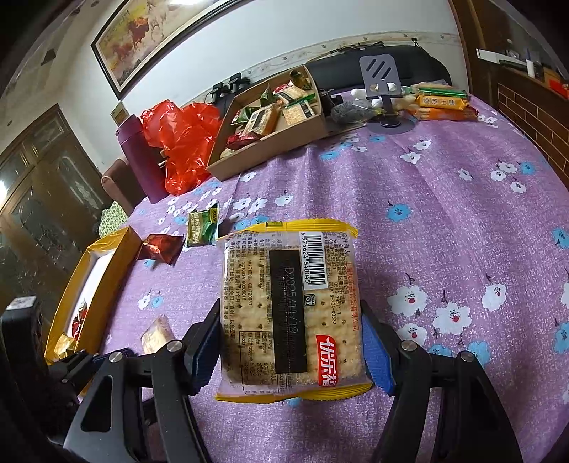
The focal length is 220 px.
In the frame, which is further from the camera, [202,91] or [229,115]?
[202,91]

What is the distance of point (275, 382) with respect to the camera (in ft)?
0.270

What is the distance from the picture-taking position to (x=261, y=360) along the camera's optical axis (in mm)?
86

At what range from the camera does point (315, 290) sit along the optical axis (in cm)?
9.9

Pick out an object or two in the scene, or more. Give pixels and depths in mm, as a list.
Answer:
- cracker packet (289, 310): 95 mm
- purple bottle (136, 156): 373 mm
- dark red packet (159, 248): 250 mm

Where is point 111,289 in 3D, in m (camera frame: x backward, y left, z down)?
(-0.257, 0.284, 0.070)

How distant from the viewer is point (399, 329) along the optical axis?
11.6cm

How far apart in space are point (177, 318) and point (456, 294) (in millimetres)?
241

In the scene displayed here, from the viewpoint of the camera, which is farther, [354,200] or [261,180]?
[261,180]

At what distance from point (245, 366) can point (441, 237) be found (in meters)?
0.160

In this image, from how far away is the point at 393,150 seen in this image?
23.2 centimetres

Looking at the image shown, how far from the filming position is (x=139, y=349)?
0.180m

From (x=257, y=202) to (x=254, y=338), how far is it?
0.191 metres

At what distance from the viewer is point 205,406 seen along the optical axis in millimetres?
122

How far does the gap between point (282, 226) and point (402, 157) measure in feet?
0.641

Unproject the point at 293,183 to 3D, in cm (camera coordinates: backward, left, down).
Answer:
(-26.2, -0.4, -7.6)

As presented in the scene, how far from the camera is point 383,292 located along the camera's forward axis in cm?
13.5

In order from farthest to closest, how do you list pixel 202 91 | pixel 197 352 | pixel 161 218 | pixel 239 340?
pixel 202 91 → pixel 161 218 → pixel 239 340 → pixel 197 352
